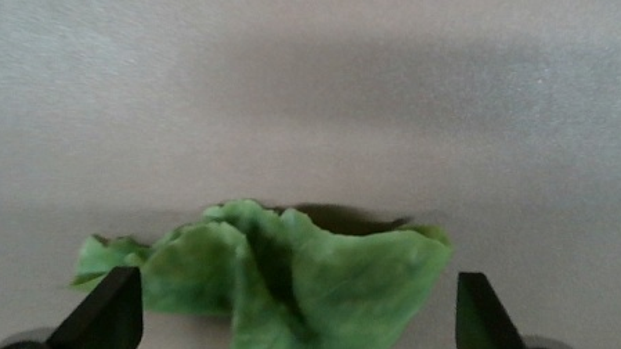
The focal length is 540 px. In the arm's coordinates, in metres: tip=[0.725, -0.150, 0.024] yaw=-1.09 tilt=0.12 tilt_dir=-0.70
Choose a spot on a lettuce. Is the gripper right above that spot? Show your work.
Lettuce: at (288, 303)
Spot straight below the gripper: (299, 291)
Offset right in the image ~ -0.003 m
Offset up in the image ~ -0.006 m
Image right, in the arm's axes = (cos(yaw), sin(yaw)) = (cos(-1.09), sin(-1.09)) = (0.462, -0.887)
Image up, in the arm's axes = (-sin(yaw), cos(yaw)) = (0.887, 0.462)
Move = offset right * image right + offset up * image up = -0.003 * (0.462, -0.887) + (-0.006) * (0.887, 0.462) = (-0.007, 0.000) m
Target = tip + move = (0.725, -0.150) + (-0.007, 0.000) = (0.718, -0.150) m
Distance to move = sqrt((-0.007)**2 + 0.000**2) = 0.007 m
Lined up (within 0.02 m)? 0.007 < 0.02, so yes
